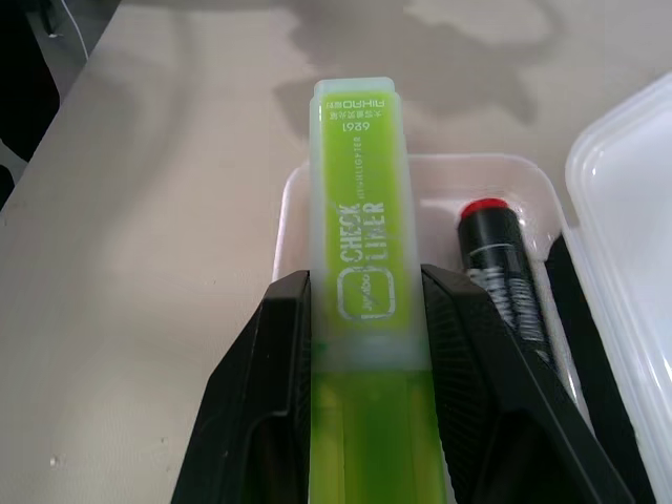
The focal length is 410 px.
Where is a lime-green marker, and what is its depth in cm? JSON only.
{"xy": [374, 436], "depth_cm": 7.8}
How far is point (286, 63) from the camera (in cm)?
23.7
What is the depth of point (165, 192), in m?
0.19
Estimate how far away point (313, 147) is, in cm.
11.1
